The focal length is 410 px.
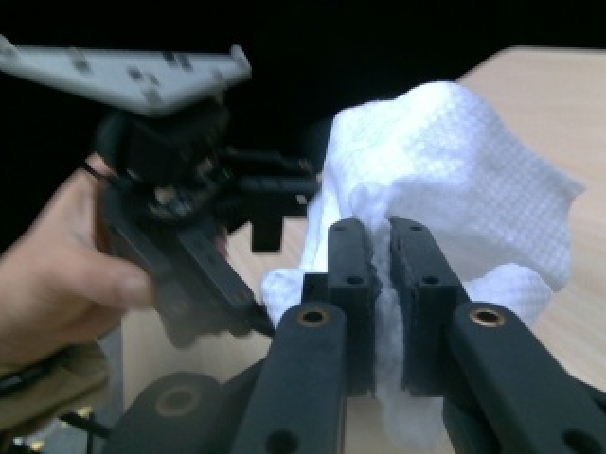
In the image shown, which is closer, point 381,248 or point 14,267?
point 381,248

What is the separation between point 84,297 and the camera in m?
0.196

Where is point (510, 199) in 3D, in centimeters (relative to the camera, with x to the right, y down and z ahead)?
(6.8, -0.9, 13.0)

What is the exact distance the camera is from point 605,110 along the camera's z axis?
0.352 m

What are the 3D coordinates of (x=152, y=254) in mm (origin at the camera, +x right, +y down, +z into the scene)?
(-58, 11, 167)

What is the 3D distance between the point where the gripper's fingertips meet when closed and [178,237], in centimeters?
9.7

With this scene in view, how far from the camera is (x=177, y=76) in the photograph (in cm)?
16.9

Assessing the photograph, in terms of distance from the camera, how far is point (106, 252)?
203 millimetres

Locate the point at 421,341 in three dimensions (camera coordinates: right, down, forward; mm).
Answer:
(22, 21, 75)

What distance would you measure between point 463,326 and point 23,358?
23.7 centimetres

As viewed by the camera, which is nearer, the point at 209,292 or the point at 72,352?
the point at 209,292

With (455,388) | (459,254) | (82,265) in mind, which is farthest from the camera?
(82,265)

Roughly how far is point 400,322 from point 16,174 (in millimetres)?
794

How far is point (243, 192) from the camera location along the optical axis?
21.3 centimetres

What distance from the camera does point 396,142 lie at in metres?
0.131

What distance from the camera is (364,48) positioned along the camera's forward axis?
79.0 centimetres

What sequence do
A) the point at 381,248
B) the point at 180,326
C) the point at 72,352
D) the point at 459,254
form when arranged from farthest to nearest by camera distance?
the point at 72,352
the point at 180,326
the point at 459,254
the point at 381,248

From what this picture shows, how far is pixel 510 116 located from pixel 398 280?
1.324 ft

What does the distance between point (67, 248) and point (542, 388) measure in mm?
196

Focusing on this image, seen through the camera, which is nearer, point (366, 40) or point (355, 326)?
point (355, 326)

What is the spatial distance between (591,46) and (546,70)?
2.799ft

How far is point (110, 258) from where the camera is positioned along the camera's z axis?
181 mm

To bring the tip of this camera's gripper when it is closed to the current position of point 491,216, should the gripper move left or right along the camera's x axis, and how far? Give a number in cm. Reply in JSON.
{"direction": "right", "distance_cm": 4.0}

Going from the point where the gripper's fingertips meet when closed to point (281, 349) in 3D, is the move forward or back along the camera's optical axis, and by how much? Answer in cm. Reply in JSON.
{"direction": "back", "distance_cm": 4.9}

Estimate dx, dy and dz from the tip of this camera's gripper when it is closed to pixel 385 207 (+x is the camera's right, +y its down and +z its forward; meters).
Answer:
(0.005, -0.012, 0.002)

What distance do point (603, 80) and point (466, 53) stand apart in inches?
22.18

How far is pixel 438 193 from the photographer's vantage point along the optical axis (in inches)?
4.62
